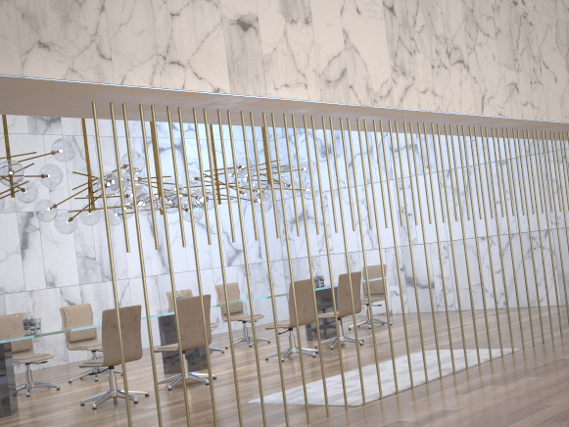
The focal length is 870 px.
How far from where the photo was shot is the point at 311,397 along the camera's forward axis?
7882 mm

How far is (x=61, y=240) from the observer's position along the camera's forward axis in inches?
561

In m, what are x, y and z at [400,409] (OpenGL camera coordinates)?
(0.92, -1.56, -6.86)

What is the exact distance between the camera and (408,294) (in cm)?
1602

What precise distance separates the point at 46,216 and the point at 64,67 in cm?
570

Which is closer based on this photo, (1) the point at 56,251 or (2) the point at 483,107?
(2) the point at 483,107

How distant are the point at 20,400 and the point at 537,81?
7.02 metres

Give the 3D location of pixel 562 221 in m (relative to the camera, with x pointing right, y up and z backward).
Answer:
(4.49, -0.14, -13.94)

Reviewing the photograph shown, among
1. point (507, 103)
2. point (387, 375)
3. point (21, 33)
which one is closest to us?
point (21, 33)

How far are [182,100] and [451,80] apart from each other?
3252 mm

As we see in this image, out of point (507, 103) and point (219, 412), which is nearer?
point (219, 412)

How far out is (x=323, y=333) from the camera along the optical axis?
13.2 m

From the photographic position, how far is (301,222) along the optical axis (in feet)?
58.2

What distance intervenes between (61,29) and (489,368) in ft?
17.4

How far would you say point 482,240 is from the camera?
14.9 m

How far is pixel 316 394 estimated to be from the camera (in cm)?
799

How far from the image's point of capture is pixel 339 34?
7147 millimetres

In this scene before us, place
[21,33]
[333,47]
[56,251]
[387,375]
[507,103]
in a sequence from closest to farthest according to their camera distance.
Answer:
[21,33] < [333,47] < [387,375] < [507,103] < [56,251]

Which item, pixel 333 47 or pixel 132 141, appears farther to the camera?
pixel 132 141

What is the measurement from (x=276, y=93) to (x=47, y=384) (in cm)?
603

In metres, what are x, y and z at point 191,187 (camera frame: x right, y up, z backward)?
(-1.29, 0.36, -12.13)

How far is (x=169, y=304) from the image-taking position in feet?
40.7

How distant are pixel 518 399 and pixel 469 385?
90 centimetres
